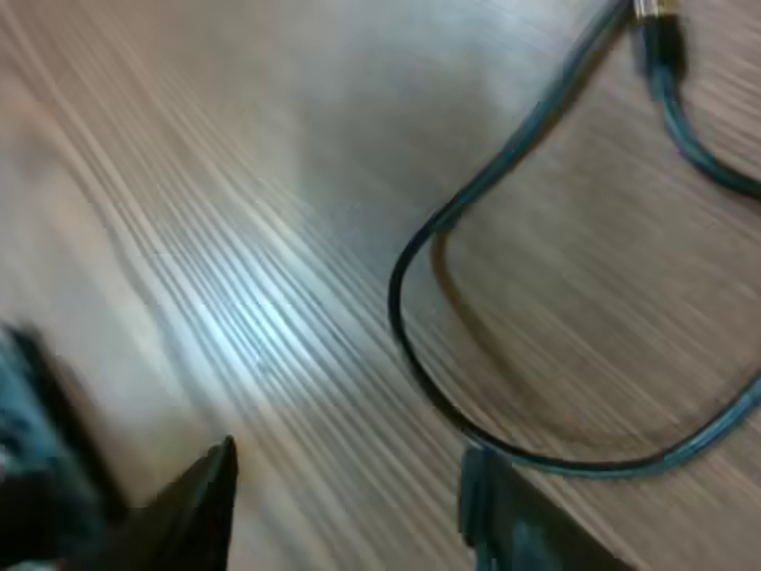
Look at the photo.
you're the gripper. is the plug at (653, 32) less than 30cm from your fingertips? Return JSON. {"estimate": true}
